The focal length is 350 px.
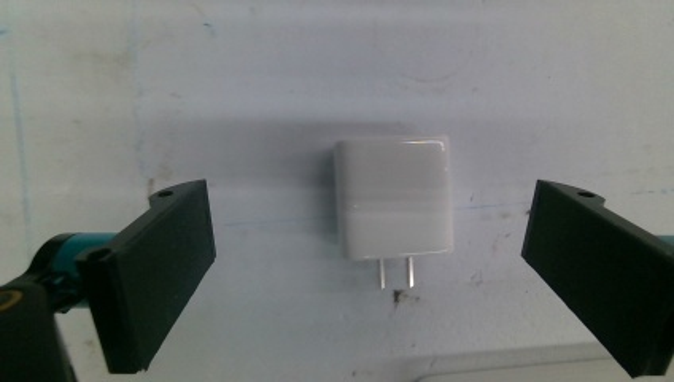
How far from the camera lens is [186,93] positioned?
15.7 cm

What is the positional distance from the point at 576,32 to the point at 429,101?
3.13 inches

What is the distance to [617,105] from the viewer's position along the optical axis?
0.549 ft

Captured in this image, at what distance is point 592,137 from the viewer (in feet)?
0.548

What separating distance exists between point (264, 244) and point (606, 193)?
0.168 meters

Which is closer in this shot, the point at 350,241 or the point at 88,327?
the point at 350,241

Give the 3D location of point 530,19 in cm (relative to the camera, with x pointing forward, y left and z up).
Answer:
(16.5, -9.3, 8.2)

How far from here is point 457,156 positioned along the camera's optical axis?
16.4 centimetres

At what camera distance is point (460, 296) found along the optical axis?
0.166 meters

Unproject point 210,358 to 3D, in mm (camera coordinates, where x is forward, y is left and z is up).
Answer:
(161, 59, -79)

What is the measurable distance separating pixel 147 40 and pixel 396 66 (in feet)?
0.378

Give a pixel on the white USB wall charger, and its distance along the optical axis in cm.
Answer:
(393,196), 13.7 cm

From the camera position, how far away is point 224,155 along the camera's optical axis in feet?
0.521

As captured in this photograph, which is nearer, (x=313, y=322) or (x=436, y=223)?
(x=436, y=223)

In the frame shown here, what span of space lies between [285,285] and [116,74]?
0.406 ft

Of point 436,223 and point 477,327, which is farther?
point 477,327

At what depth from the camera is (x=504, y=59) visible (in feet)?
0.540

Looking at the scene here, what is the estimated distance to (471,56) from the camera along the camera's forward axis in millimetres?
164
